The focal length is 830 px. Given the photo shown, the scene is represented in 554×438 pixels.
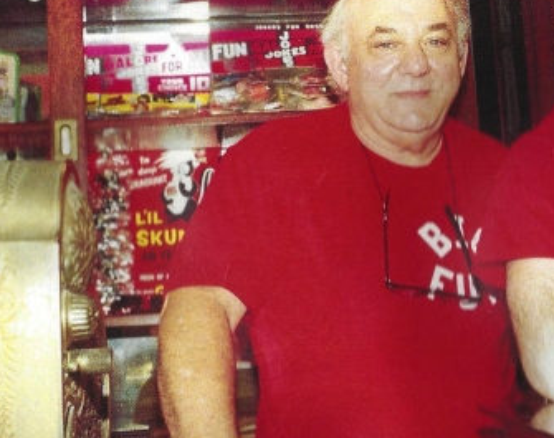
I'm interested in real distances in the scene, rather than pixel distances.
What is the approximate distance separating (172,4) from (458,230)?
3.45 ft

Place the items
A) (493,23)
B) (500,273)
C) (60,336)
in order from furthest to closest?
(493,23) > (500,273) > (60,336)

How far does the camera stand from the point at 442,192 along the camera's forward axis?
1.56 m

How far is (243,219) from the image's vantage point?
1.52 m

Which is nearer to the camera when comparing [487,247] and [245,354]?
[487,247]

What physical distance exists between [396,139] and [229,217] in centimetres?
35

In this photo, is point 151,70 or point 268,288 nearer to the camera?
point 268,288

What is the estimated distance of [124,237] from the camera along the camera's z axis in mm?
2185

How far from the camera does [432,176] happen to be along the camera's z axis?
1.58m

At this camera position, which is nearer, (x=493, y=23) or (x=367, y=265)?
(x=367, y=265)

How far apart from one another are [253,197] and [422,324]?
1.24 ft

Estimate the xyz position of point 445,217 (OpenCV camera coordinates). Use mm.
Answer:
(312, -5, 1536)

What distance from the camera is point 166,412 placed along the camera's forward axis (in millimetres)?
1404

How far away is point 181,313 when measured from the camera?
1453 mm

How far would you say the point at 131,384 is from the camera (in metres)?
2.08

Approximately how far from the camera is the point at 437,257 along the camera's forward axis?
1.49 meters

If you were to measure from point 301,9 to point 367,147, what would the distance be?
73cm

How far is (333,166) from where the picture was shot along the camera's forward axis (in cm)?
157

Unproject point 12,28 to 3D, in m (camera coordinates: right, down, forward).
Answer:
(-0.70, -0.50, 2.19)

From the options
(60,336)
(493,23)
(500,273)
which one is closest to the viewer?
(60,336)

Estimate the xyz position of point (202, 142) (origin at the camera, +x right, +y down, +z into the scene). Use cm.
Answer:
(-19, -20, 221)

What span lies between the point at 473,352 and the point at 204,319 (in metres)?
0.46

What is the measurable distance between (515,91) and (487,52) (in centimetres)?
14
